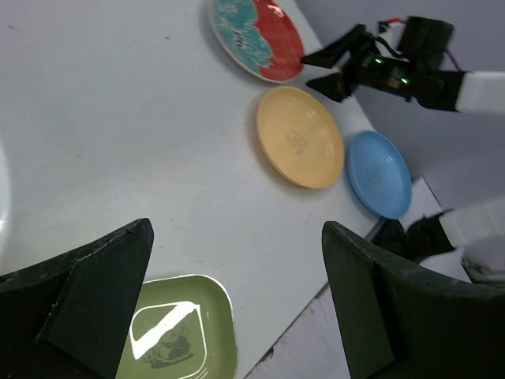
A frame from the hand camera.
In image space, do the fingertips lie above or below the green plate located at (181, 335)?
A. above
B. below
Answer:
A
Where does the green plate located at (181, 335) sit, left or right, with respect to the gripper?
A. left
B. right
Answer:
A
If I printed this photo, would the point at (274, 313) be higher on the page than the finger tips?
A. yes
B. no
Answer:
B
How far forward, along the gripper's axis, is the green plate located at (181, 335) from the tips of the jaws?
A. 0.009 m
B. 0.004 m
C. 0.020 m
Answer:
C
